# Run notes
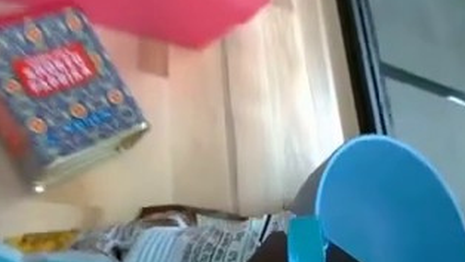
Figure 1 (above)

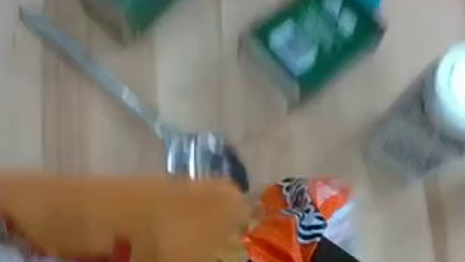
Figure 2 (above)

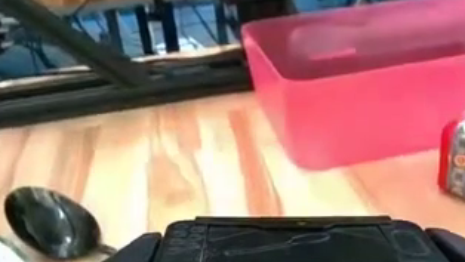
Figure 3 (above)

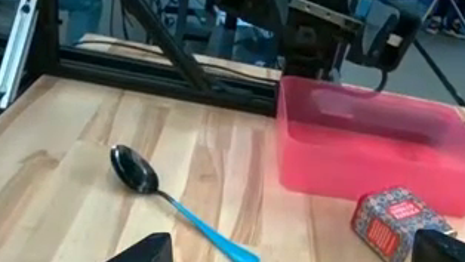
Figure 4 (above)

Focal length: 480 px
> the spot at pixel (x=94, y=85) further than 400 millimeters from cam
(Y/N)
Y
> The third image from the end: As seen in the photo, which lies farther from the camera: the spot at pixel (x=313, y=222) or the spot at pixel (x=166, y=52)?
The spot at pixel (x=166, y=52) lies farther out.
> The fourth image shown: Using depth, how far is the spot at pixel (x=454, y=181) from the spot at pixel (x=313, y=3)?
About 257 millimeters.
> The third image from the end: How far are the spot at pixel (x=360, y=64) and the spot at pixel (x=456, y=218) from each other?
approx 126 millimeters
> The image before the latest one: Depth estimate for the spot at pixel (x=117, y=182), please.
Close to 351 millimeters.
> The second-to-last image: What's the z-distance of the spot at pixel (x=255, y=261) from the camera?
Looks like 84 millimeters.
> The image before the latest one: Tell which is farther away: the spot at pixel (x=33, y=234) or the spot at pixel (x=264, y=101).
The spot at pixel (x=264, y=101) is deeper.
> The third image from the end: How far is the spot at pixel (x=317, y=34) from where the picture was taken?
I'd say 320 millimeters.
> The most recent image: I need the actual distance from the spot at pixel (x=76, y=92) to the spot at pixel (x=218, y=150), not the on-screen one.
roughly 213 millimeters
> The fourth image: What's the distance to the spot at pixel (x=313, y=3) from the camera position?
About 449 millimeters from the camera.
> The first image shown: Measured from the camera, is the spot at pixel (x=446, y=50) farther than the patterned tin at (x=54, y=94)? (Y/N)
Y
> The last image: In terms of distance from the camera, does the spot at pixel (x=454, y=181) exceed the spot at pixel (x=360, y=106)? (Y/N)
N
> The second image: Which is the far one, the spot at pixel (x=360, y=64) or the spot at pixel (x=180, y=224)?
That's the spot at pixel (x=360, y=64).
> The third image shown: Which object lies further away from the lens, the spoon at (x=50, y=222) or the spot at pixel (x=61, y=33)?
That's the spot at pixel (x=61, y=33).
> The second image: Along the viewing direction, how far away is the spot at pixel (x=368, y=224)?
Approximately 309 millimeters.
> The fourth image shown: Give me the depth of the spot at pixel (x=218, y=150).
About 598 millimeters.
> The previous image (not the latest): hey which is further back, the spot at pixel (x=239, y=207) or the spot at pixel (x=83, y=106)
The spot at pixel (x=83, y=106) is the more distant one.
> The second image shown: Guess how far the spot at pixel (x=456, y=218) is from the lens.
Close to 312 millimeters.
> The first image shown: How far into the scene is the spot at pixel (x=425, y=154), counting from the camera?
Approximately 1953 millimeters.
